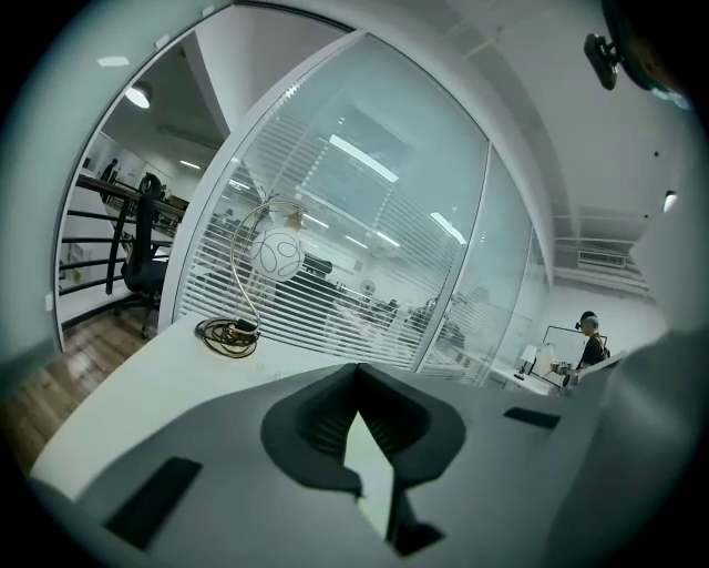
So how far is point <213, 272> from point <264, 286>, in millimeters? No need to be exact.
They're about 165 millimeters apart.
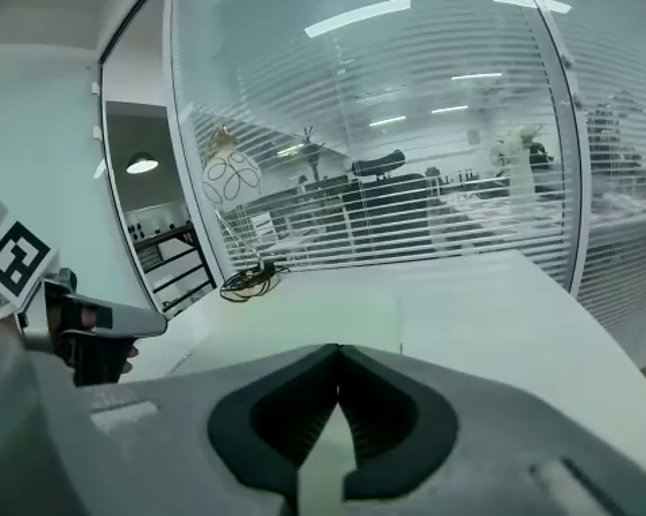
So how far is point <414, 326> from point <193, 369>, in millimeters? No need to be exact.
They're about 328 millimeters apart.
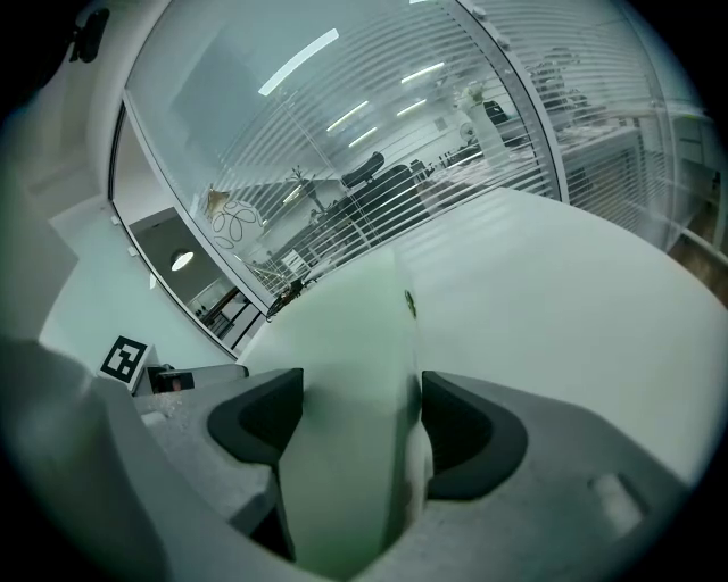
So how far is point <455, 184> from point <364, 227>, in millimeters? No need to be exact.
They're about 247 millimeters apart.
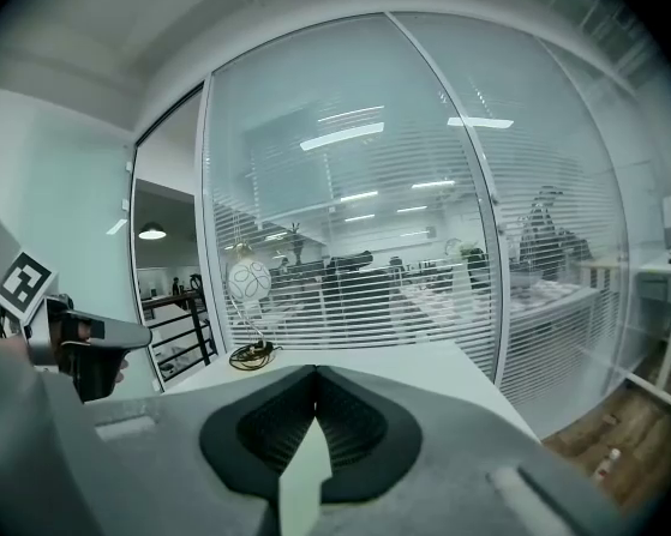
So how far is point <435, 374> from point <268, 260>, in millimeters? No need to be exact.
They're about 596 millimeters apart.
